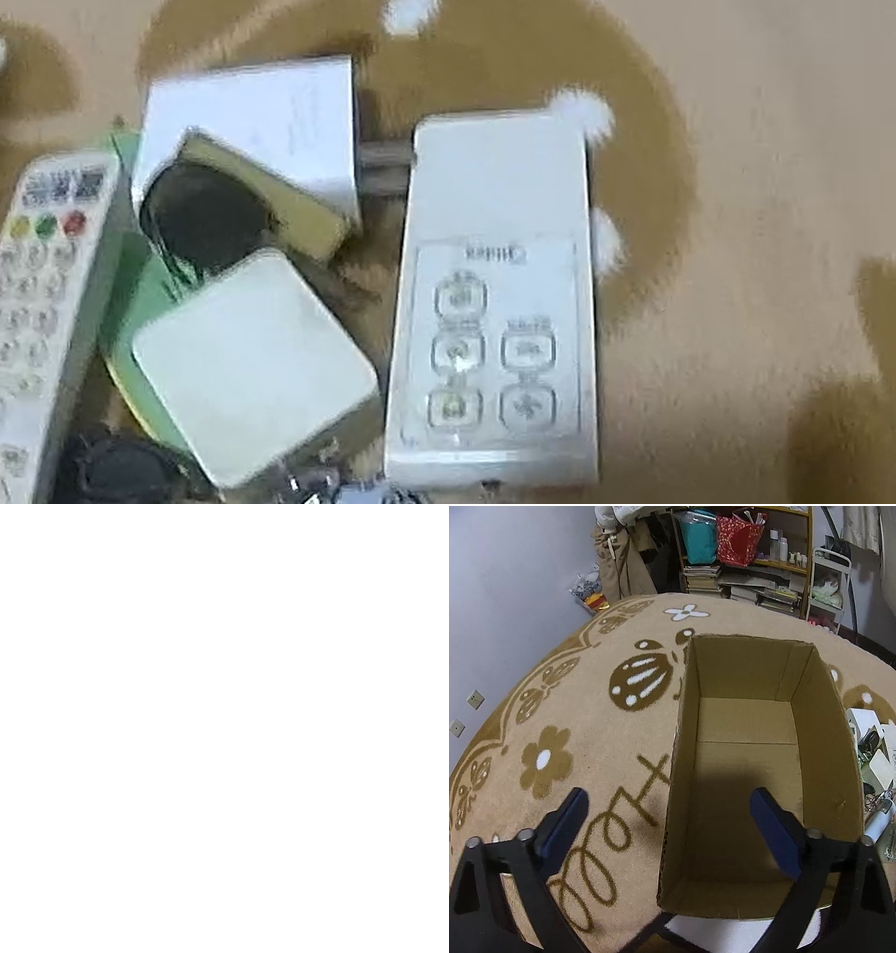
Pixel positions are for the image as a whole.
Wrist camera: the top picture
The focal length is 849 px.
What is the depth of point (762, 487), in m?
0.186
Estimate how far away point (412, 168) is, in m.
0.228
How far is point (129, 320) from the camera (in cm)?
22.7
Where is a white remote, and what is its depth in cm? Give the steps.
Pixel: (493, 301)
Opposite edges: (397, 301), (594, 298)
Apparent size = √((594 - 397)² + (301 - 298)²) = 197 px
Physical size ≈ 4.8 cm
Distance = focal length × physical size / apparent size = 849 × 4.8 / 197 = 20.7 cm
